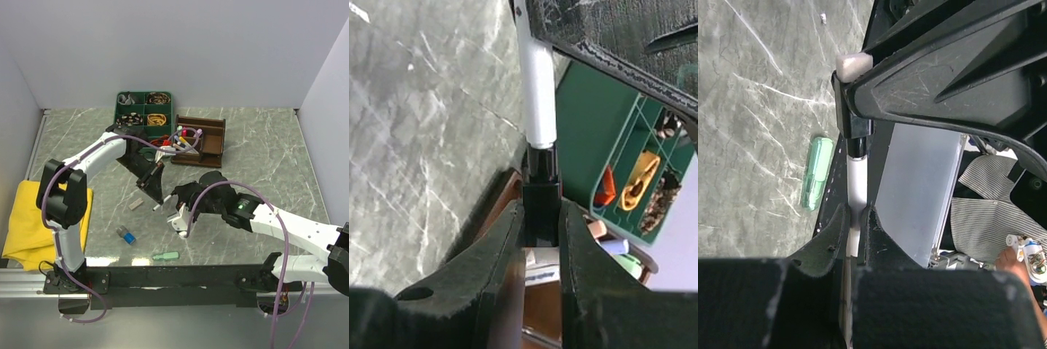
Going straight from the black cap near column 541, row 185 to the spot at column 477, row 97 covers 8.8 inches.
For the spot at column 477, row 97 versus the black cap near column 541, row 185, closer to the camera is the black cap near column 541, row 185.
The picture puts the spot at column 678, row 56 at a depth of 4.9 inches.
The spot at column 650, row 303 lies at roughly 1.3 inches from the camera.
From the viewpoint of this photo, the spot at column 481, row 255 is 3.8 inches away.
